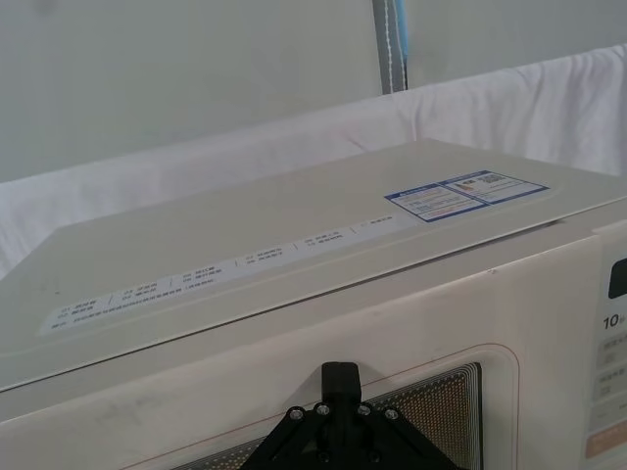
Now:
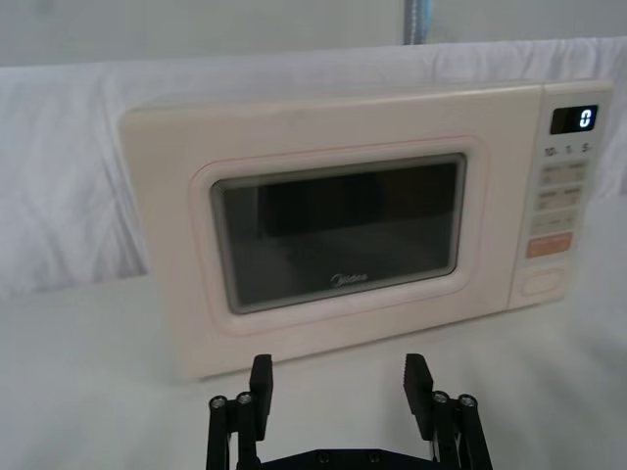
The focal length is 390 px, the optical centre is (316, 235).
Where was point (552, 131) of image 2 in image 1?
[611, 294]
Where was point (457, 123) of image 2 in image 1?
[449, 330]
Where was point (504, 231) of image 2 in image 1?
[546, 437]
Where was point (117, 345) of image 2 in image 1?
out of view
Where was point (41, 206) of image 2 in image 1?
out of view
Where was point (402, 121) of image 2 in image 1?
[349, 356]
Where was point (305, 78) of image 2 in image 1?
[252, 162]
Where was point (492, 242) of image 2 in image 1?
[529, 454]
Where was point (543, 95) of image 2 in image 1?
[594, 248]
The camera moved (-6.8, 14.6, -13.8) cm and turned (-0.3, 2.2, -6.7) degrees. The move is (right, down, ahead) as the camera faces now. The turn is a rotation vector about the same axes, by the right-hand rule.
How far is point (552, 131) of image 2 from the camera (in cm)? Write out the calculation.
Match in image 1: (611, 294)
Lens distortion: small
Corrected for the turn = (611, 294) rotated by (0.3, -2.2, 6.7) degrees = (579, 323)
Disparity in y = 323 - 131 = 192 px
Pixels from centre = 323 - 235 = 88 px
Depth = (focal length * move down - pixels from centre * move ahead) / disparity = (390 * 14.6 - 88 * (-13.8)) / 192 = (5694 - (-1214.4)) / 192 = 6908.4 / 192 = 36.0 cm
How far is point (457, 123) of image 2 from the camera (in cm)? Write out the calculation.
Match in image 1: (449, 330)
Lens distortion: small
Corrected for the turn = (449, 330) rotated by (0.3, -2.2, 6.7) degrees = (421, 341)
Disparity in y = 341 - 123 = 218 px
Pixels from centre = 341 - 235 = 106 px
Depth = (focal length * move down - pixels from centre * move ahead) / disparity = (390 * 14.6 - 106 * (-13.8)) / 218 = (5694 - (-1462.8)) / 218 = 7156.8 / 218 = 32.8 cm
